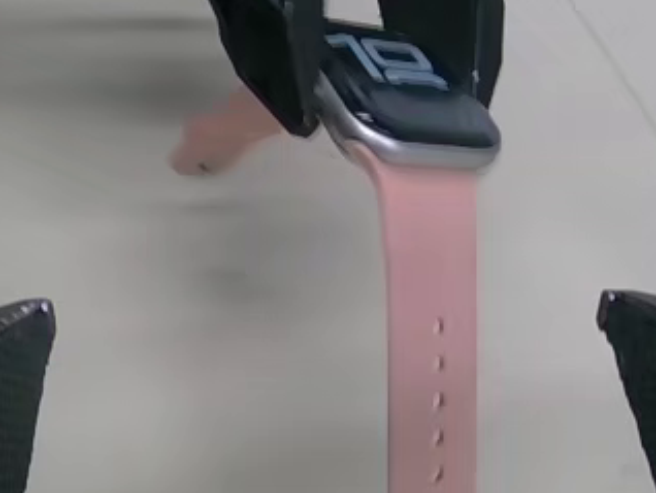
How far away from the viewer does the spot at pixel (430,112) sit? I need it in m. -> ~0.157 meters
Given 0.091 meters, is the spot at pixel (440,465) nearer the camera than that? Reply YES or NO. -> NO
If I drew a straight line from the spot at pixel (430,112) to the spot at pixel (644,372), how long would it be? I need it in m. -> ~0.073 meters
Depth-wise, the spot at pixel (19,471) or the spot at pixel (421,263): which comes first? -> The spot at pixel (19,471)
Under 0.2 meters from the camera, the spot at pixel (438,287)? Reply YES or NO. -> YES
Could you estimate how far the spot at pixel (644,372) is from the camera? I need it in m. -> ~0.098 meters
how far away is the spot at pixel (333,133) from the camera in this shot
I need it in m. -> ~0.153 meters
